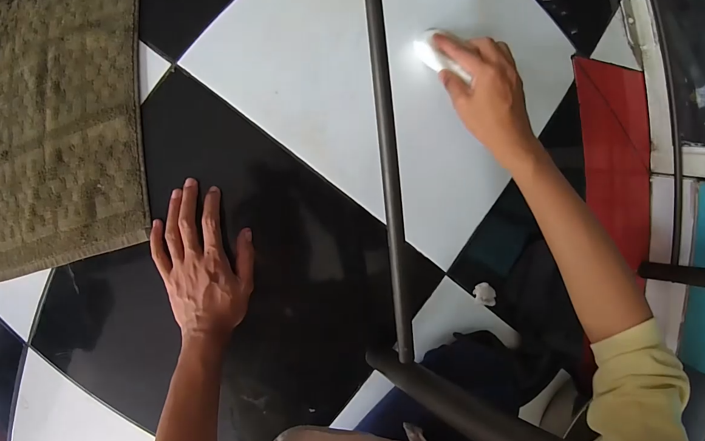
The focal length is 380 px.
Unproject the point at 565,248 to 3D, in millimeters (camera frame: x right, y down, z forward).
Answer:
(195, 24, 303)

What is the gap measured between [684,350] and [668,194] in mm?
304

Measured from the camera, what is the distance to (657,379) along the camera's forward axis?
0.658 feet

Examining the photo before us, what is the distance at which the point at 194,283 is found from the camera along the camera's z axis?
1.145 ft

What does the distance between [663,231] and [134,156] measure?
0.808 m

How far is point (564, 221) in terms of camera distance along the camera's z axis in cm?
30.2

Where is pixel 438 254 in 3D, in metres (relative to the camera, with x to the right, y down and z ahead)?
(0.104, 0.041, 0.446)

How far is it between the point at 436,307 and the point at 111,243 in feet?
1.292

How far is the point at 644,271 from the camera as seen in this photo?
54.8 centimetres

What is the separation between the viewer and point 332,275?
835 millimetres

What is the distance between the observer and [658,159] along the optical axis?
0.508 m

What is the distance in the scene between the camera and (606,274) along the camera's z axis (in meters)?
0.275

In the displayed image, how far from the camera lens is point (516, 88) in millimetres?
322

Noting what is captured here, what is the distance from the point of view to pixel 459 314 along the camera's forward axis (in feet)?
1.483

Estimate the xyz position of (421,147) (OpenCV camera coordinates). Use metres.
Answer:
(0.079, -0.085, 0.426)
